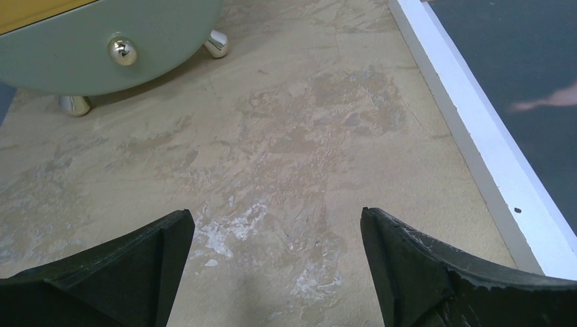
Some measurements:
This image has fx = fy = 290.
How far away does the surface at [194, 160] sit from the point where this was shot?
0.245 meters
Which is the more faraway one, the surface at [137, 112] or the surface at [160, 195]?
the surface at [137, 112]
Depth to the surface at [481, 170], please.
0.193 meters
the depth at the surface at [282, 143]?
0.241 meters
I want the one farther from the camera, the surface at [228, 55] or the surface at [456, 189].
the surface at [228, 55]
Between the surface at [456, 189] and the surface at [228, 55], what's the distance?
0.251 meters
